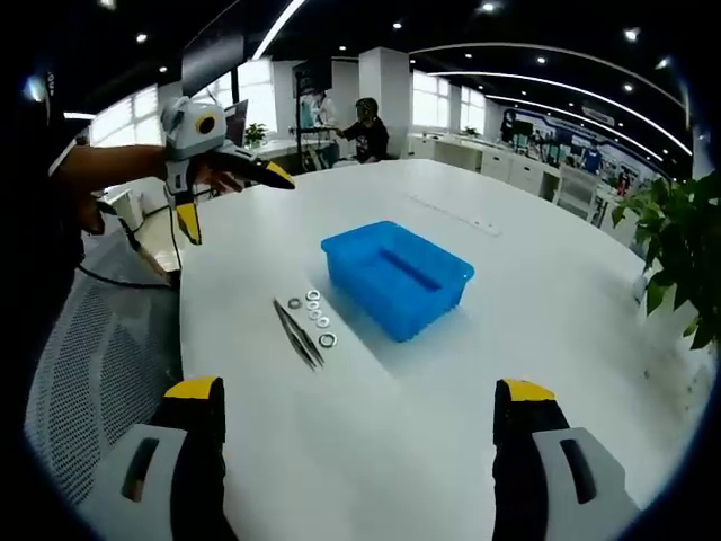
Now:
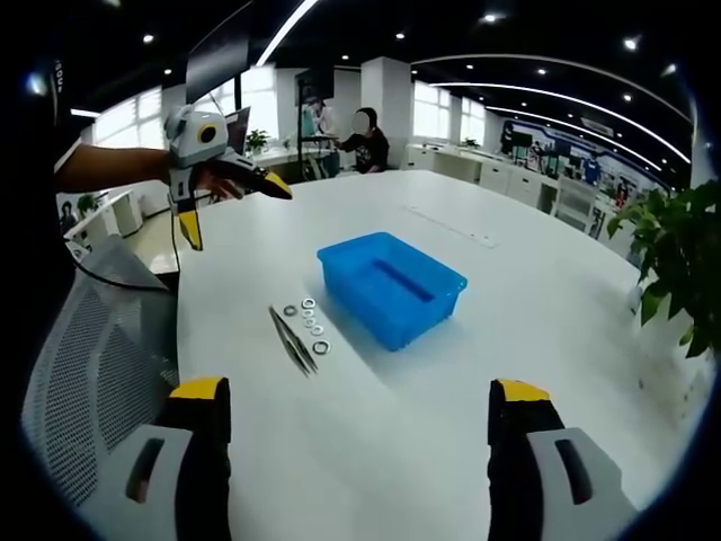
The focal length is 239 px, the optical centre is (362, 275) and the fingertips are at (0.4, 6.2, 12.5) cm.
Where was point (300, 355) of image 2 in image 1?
[306, 348]
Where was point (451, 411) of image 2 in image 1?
[458, 404]
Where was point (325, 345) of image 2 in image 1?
[331, 338]
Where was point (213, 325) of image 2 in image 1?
[216, 320]
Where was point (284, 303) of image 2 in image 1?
[288, 296]
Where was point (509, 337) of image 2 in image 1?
[515, 327]
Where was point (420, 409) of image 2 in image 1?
[428, 402]
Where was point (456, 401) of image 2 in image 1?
[464, 393]
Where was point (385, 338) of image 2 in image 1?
[393, 329]
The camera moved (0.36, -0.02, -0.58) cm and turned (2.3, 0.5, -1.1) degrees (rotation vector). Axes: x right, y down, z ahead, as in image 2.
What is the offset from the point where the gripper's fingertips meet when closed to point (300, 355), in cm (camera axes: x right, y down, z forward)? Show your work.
Match in image 1: (306, 348)
Lens distortion: small
Without the rotation = (306, 348) rotated by (-2.3, -0.5, 1.1) degrees = (302, 358)
Disparity in y = 358 - 355 = 3 px, too small to triangulate
Depth ≈ 24.1 cm
Right of the camera ≈ -6.7 cm
Down from the camera ≈ 8.7 cm
From the fingertips = (right, down, depth) - fingertips = (-6.7, 8.7, 24.1) - (0.4, 6.2, 12.5) = (-7.1, 2.5, 11.6) cm
If I closed now, would that point be between the fingertips? no
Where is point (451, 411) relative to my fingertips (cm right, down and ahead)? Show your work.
Match in image 1: (458, 404)
Lens distortion: too large to triangulate
Depth ≈ 18.6 cm
Right of the camera ≈ 8.3 cm
Down from the camera ≈ 12.8 cm
From the fingertips = (right, down, depth) - fingertips = (8.3, 12.8, 18.6) - (0.4, 6.2, 12.5) = (7.9, 6.6, 6.1) cm
If I closed now, would that point be between the fingertips? no
